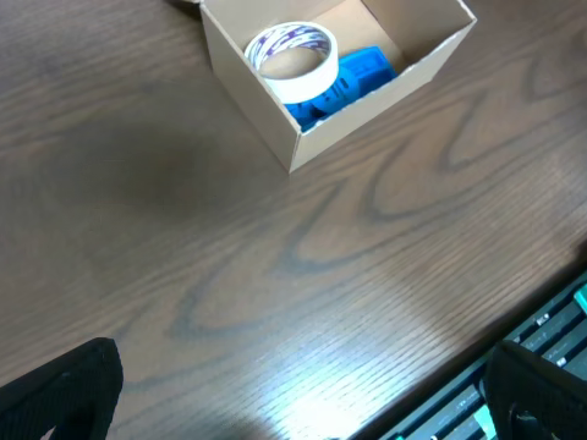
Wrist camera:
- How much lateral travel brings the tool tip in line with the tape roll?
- 7 mm to the left.
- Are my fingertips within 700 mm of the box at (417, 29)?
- Yes.
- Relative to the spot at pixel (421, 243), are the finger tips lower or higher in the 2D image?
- Lower.
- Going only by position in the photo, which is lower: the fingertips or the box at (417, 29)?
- The fingertips.
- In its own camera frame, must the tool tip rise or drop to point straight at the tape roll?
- Up.
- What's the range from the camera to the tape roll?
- About 402 mm.
